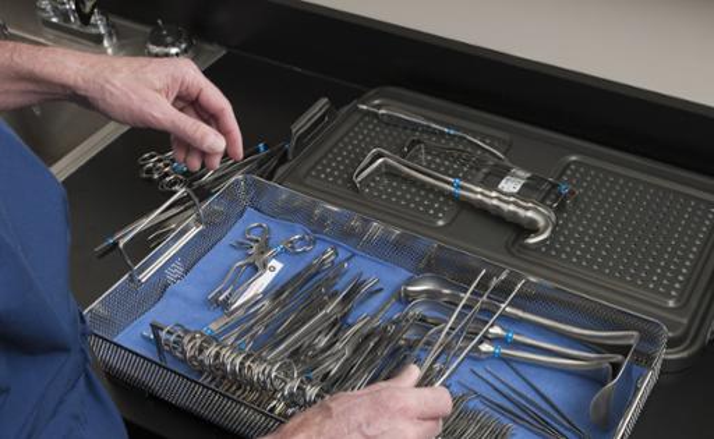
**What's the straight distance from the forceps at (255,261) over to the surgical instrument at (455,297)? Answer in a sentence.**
The distance is about 0.23 metres.

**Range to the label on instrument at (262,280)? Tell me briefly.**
Estimated at 1.43 metres.

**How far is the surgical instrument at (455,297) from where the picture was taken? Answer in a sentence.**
The depth is 1.39 metres.

